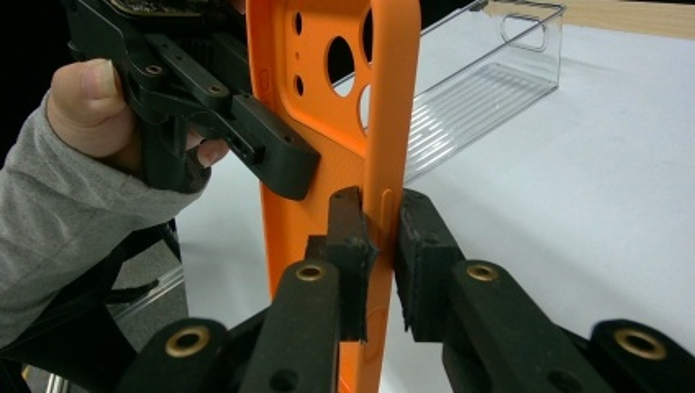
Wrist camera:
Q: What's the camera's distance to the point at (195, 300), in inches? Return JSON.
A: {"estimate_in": 12.3}
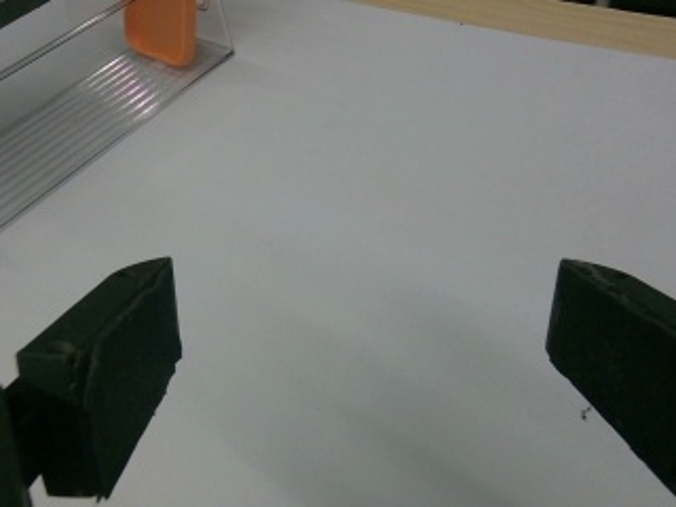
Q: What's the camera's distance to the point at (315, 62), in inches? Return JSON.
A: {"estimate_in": 13.4}
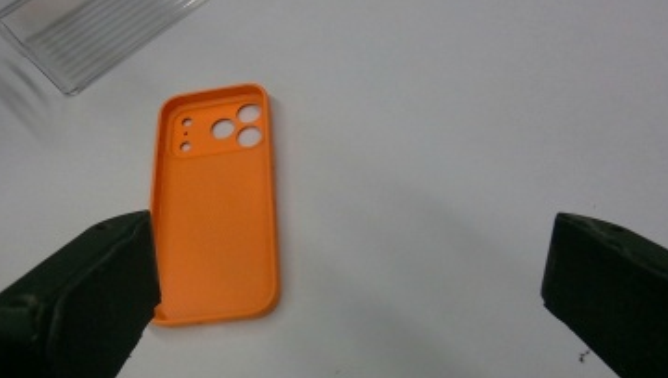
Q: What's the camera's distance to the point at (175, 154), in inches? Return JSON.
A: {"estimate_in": 10.4}
